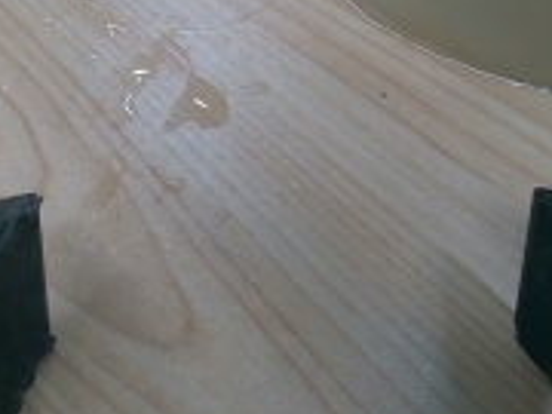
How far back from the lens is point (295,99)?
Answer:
12.5cm
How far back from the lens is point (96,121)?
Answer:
12.0cm
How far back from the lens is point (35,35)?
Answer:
12.8cm
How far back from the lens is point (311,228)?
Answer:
11.3cm
